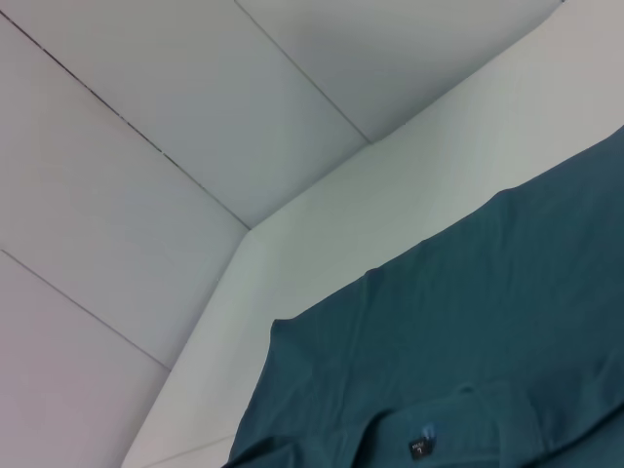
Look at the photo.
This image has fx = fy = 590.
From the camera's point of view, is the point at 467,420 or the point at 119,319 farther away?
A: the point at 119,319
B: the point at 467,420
A
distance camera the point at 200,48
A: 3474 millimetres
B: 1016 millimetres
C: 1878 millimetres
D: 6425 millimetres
B
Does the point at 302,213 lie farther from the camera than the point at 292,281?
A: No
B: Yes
B
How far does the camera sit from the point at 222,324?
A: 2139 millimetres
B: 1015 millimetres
B
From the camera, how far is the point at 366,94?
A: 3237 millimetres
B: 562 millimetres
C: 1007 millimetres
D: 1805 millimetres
C
